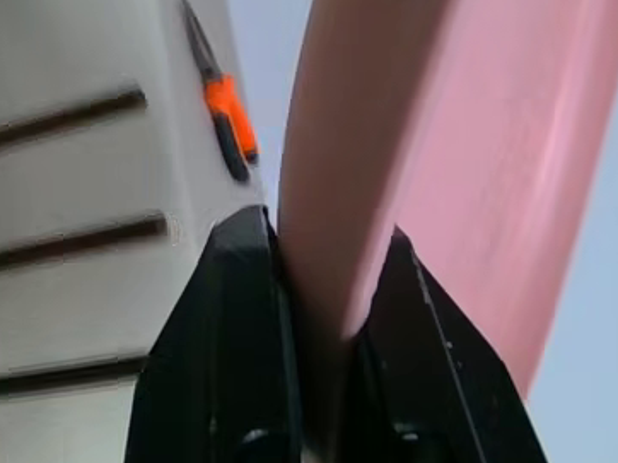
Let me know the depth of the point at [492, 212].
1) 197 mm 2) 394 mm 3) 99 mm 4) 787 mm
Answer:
1
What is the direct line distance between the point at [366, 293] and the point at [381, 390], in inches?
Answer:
0.4 in
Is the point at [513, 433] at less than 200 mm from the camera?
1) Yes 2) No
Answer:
1
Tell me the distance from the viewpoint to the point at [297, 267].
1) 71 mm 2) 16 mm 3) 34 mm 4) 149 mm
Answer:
1
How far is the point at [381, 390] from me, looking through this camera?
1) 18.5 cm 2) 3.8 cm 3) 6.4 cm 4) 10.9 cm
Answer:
3
